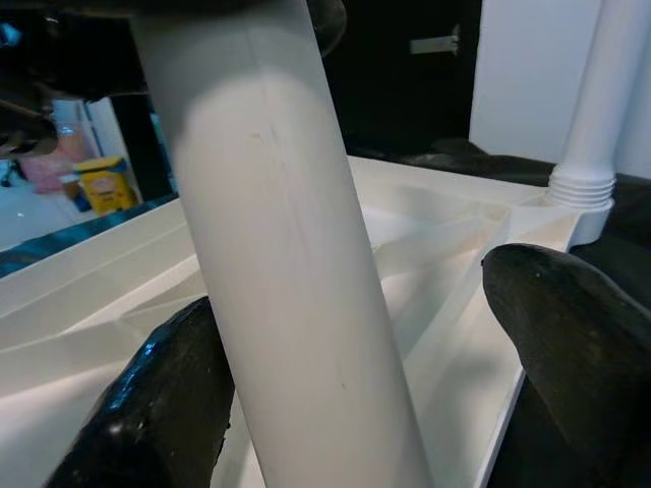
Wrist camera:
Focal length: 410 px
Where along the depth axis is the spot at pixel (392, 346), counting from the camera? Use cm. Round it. Roughly 8 cm.
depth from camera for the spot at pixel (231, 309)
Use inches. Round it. Roughly 3 in.
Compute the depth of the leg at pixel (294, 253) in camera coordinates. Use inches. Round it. Roughly 3 in.
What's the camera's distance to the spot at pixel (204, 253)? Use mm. Roughly 74 mm.
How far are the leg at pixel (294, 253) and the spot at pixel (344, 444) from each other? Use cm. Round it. Roughly 3 cm.
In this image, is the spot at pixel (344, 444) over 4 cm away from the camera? Yes.
